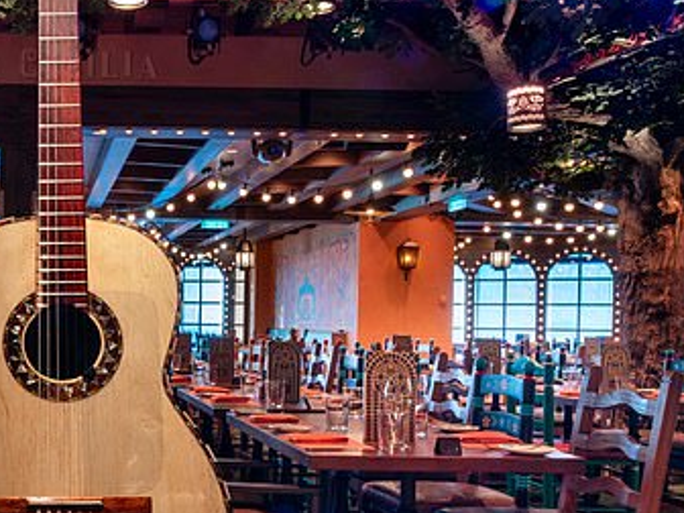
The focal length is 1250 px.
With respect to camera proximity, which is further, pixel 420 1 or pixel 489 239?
pixel 489 239

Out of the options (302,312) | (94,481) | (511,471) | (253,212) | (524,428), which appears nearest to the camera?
(94,481)

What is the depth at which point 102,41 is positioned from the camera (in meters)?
9.37

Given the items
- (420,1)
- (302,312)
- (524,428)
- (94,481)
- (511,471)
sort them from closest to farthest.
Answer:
(94,481)
(511,471)
(524,428)
(420,1)
(302,312)

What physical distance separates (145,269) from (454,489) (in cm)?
295

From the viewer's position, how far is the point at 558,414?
37.0ft

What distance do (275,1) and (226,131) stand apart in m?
3.14

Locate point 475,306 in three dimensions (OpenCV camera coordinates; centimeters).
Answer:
(258, 96, 2401)

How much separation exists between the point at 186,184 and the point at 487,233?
829cm

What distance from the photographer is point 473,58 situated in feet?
25.0

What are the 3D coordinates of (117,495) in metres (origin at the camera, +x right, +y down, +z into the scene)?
(-0.36, 0.38, 2.01)

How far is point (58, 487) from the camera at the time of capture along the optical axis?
6.57 ft

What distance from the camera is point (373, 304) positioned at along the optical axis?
675 inches

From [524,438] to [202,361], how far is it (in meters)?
8.44

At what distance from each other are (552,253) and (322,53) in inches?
591

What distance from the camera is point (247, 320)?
25350mm

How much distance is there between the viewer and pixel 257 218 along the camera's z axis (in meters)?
17.7

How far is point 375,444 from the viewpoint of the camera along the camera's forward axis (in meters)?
3.82

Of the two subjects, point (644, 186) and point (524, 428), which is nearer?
point (524, 428)

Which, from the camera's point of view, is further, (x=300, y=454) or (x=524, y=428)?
(x=524, y=428)

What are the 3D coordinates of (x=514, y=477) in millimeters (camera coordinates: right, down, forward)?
(767, 986, 5523)

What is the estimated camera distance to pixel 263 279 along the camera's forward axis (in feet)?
82.3

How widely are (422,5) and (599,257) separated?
16.6 meters
